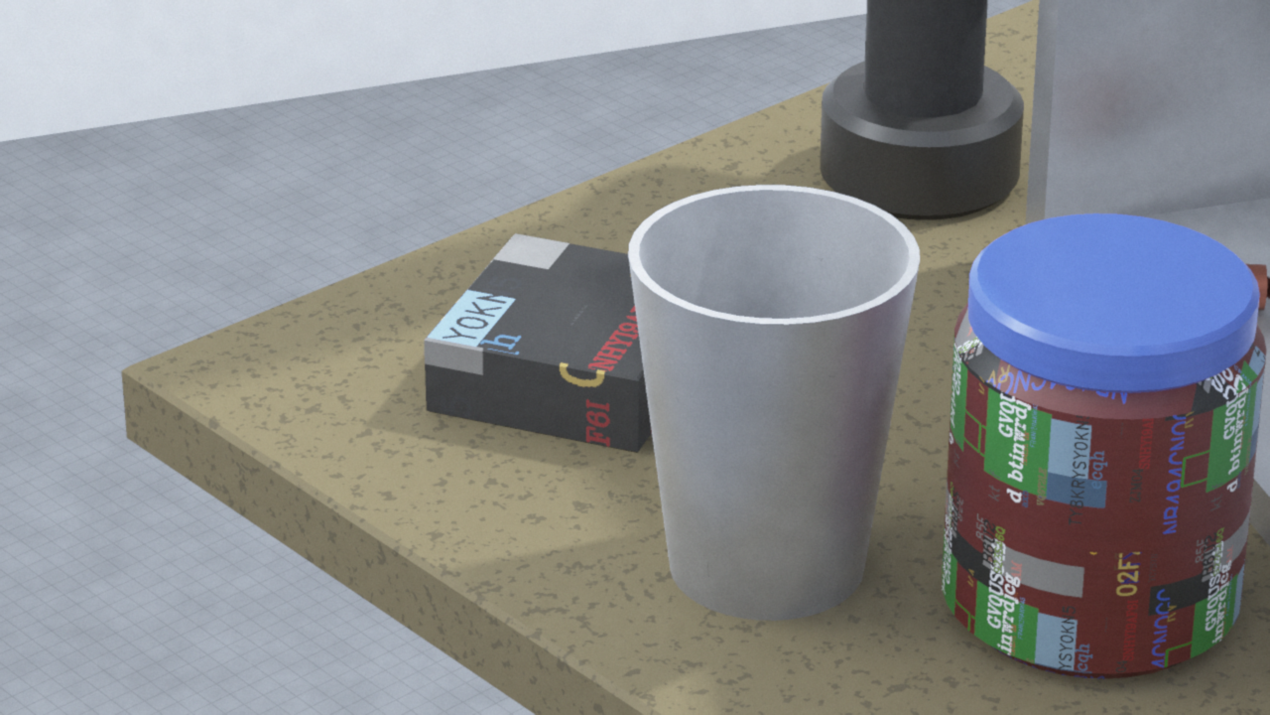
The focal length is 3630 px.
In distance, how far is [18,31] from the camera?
3383mm

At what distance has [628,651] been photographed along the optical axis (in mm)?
1057

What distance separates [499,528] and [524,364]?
0.205 feet

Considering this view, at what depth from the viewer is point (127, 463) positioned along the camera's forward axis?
293.2 cm

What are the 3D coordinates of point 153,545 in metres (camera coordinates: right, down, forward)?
(-0.375, 0.147, 2.826)

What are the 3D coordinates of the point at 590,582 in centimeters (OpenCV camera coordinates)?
(-1.3, 6.7, 108.9)

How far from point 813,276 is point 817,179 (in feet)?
0.776

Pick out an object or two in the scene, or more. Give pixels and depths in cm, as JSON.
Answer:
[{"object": "cup", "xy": [771, 389], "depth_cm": 102.0}]

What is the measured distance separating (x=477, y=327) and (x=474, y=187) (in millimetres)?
2192

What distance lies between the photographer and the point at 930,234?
128.0 centimetres

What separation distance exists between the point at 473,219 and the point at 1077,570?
2.297m

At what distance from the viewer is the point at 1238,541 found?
104.1 centimetres

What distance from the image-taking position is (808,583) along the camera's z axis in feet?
3.495

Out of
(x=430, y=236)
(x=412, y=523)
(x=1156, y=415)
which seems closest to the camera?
(x=1156, y=415)

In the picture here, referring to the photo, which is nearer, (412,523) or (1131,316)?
(1131,316)

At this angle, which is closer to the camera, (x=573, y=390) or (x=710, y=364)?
(x=710, y=364)

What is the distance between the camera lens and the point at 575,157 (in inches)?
134.00

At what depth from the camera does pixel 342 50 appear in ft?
11.499
